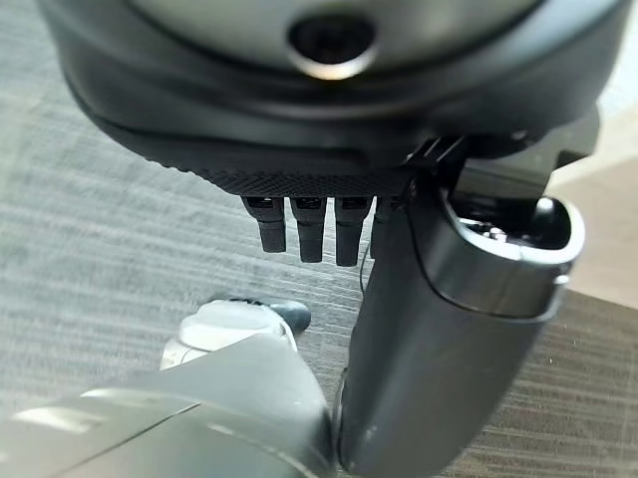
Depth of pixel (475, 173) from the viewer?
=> approx. 6 cm
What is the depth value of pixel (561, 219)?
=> approx. 6 cm
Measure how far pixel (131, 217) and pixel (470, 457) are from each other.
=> approx. 87 cm
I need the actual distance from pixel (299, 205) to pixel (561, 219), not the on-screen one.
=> approx. 10 cm
